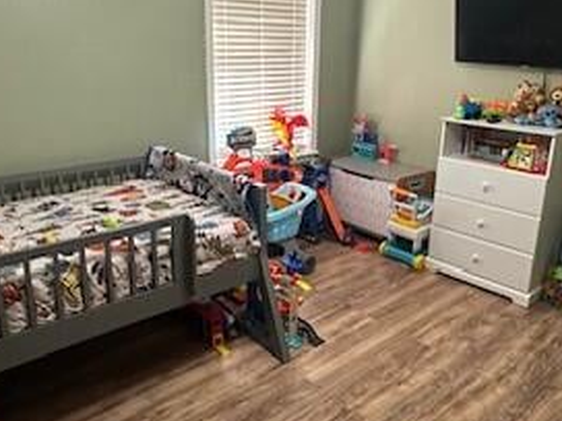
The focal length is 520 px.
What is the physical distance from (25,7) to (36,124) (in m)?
0.57

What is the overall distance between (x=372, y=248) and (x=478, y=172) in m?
1.00

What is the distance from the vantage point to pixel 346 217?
3885mm

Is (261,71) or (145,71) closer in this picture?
(145,71)

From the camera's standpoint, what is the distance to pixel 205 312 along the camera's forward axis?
258cm

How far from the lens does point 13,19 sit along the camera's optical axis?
2.50 meters

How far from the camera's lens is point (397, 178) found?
3513mm

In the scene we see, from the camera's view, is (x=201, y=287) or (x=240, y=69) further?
(x=240, y=69)

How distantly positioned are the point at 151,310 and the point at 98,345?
1.99 ft

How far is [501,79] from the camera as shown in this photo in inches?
125

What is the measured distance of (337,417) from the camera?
83.3 inches

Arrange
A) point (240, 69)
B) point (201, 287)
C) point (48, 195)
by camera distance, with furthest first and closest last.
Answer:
point (240, 69)
point (48, 195)
point (201, 287)

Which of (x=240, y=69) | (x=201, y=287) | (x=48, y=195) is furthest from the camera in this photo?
(x=240, y=69)

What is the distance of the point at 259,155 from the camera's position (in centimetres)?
364

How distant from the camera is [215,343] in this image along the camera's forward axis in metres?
2.56

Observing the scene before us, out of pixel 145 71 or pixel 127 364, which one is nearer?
pixel 127 364

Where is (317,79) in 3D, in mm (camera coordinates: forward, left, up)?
(3862, -281, 995)

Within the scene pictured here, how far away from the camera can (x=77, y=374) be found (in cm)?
238

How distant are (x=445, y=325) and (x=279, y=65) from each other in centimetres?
207

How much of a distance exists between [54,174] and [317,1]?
7.05ft

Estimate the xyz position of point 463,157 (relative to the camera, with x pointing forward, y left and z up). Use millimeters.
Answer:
(3167, -1141, 333)

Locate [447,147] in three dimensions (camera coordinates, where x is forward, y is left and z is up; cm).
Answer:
(320, -105, 40)

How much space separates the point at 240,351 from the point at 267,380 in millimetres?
259
